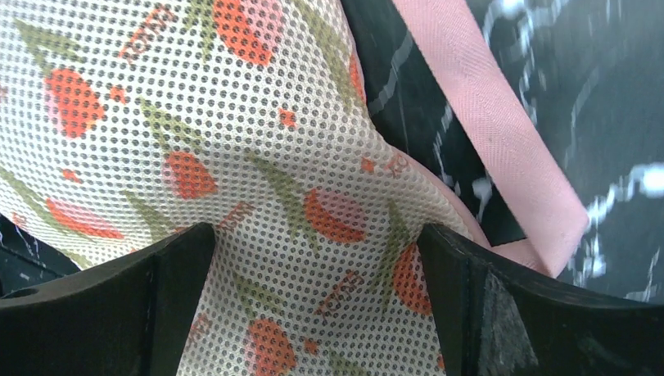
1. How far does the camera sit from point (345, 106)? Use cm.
That's 12.2 centimeters.
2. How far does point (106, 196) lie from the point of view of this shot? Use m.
Looks like 0.128 meters.
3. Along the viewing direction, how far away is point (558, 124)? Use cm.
I'd estimate 12.4 centimeters.
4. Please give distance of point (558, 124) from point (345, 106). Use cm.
Approximately 7.6 centimeters.
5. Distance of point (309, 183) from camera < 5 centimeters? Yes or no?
No.
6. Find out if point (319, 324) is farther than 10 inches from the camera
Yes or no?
No.
